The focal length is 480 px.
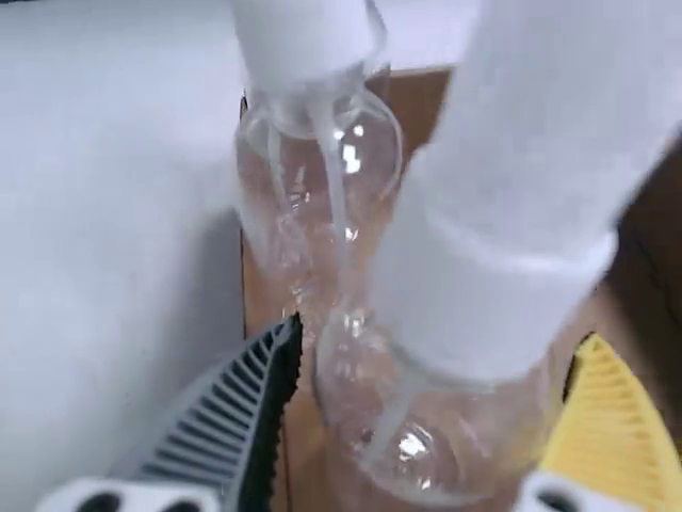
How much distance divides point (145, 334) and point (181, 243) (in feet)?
0.147

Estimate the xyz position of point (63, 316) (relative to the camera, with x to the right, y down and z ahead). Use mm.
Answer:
(-108, 23, 187)

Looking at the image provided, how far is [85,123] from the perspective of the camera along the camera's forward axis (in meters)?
0.256

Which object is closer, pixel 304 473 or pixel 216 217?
pixel 304 473

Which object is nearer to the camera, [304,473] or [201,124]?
[304,473]

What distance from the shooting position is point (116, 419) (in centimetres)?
16.5

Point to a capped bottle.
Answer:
[421,460]

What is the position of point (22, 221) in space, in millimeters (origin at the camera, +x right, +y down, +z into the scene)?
(-142, -16, 214)

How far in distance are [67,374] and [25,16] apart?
0.282 m

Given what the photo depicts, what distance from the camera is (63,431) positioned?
0.530 feet

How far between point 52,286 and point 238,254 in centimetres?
7.4

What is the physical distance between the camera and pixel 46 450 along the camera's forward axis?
15.8 centimetres

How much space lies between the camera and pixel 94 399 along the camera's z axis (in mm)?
169

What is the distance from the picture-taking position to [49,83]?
27.6 cm

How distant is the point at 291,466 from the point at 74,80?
251 millimetres

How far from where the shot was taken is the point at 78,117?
0.849ft

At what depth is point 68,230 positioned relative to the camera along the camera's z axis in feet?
0.697
